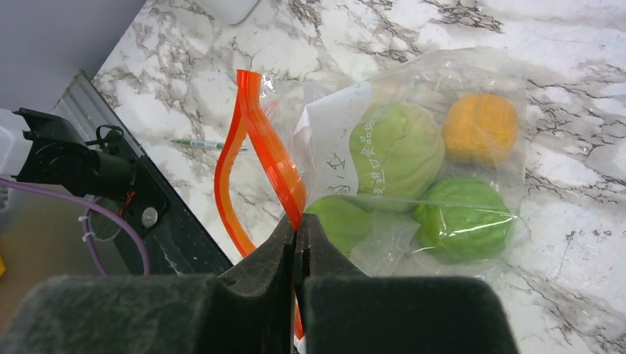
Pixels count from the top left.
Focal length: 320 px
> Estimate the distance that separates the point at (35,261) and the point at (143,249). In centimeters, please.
27.1 cm
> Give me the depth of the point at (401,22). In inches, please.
14.1 in
